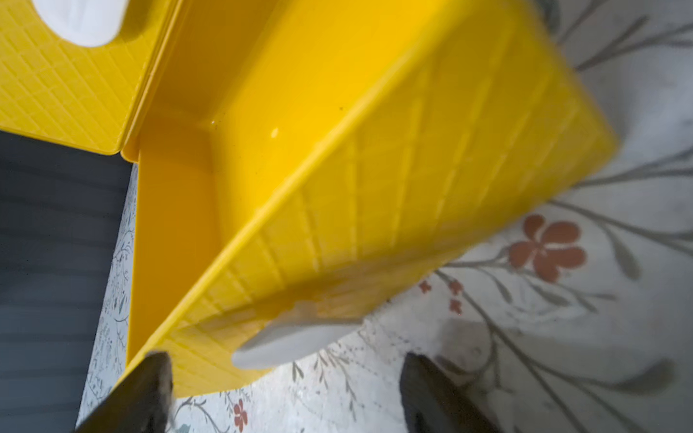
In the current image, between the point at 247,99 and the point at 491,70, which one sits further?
the point at 247,99

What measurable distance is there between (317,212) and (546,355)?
70 mm

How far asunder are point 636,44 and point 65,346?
79.7 cm

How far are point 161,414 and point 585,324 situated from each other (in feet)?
0.369

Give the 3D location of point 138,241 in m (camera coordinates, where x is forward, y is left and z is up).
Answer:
(0.169, 0.119, -0.014)

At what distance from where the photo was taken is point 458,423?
7.9 cm

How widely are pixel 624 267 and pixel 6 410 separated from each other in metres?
0.809

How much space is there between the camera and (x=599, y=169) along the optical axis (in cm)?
9.0

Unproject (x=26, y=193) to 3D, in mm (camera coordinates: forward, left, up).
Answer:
(511, 597, 37)

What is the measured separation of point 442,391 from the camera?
0.087 meters

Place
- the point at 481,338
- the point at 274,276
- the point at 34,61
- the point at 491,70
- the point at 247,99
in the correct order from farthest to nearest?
the point at 247,99 → the point at 34,61 → the point at 481,338 → the point at 274,276 → the point at 491,70

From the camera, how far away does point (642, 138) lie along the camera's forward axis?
0.285 ft

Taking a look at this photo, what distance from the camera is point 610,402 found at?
0.280ft

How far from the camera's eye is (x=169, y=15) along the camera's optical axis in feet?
0.449

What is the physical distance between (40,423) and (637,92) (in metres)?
0.832

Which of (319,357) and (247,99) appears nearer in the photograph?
(319,357)

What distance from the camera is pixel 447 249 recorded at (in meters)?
0.102

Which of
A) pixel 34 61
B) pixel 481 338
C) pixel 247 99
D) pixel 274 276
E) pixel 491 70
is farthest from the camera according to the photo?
pixel 247 99

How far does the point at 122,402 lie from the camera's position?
7.0cm

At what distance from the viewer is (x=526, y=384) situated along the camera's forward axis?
96mm

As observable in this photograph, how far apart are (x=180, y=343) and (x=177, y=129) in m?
0.180

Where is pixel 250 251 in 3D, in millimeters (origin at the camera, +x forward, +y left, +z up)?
(66, 20, -7)

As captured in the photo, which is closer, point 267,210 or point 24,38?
point 267,210
